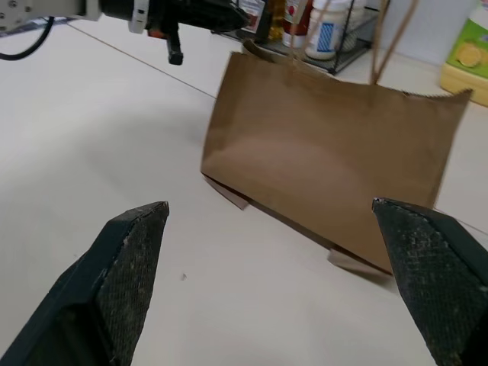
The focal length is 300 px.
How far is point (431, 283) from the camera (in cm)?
7.2
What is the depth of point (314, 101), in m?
0.253
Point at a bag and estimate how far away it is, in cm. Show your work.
Pixel: (310, 144)
Edge pixels: (245, 54), (446, 159)
Span in the image = sqrt((446 - 245)^2 + (159 - 54)^2) = 227 px
Actual span ≈ 18.9 cm
Distance from the camera = focal length * actual span / span in the image = 300 * 18.9 / 227 = 25.0 cm
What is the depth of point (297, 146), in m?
0.263
